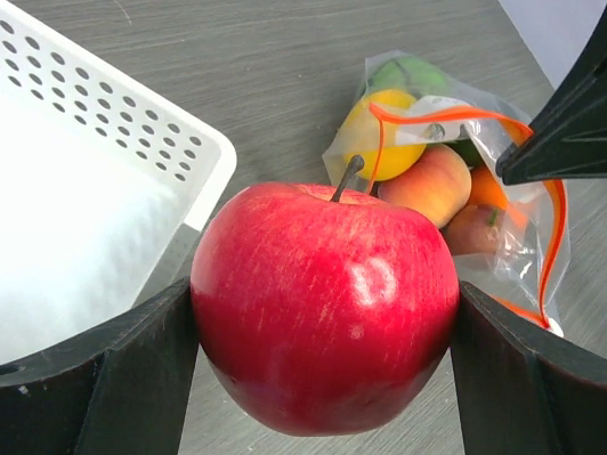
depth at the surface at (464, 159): 400 mm.
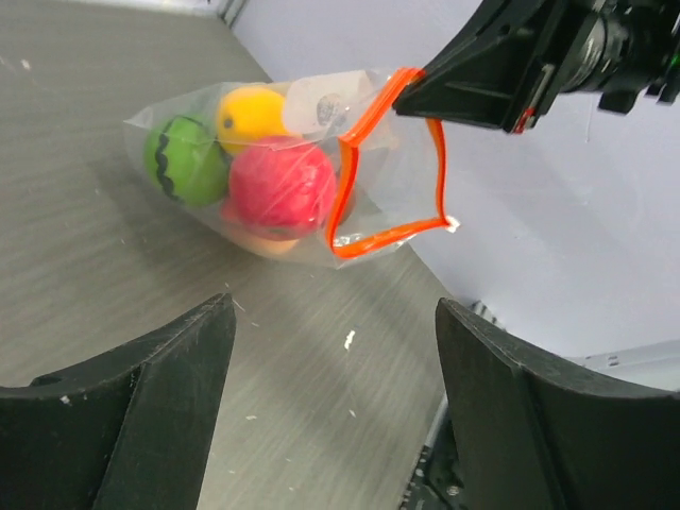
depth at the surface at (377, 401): 489 mm.
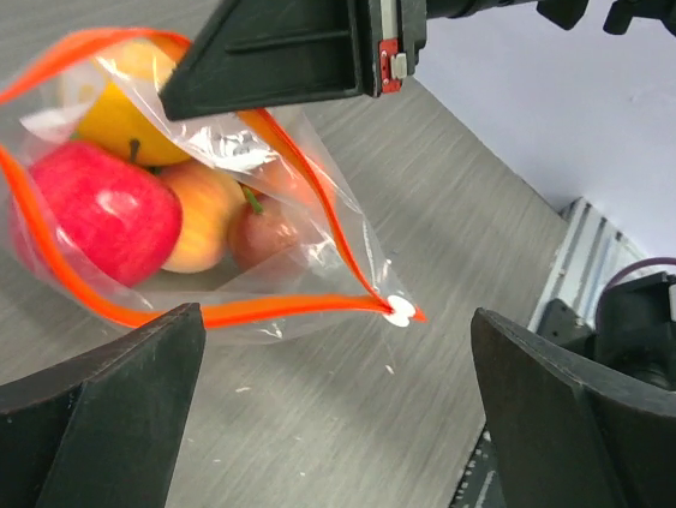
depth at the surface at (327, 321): 383 mm.
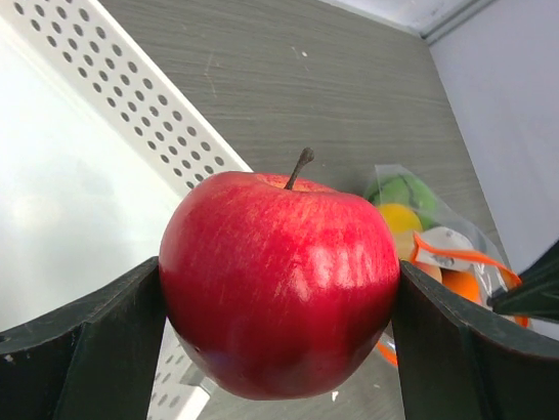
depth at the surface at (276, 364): 105 mm.
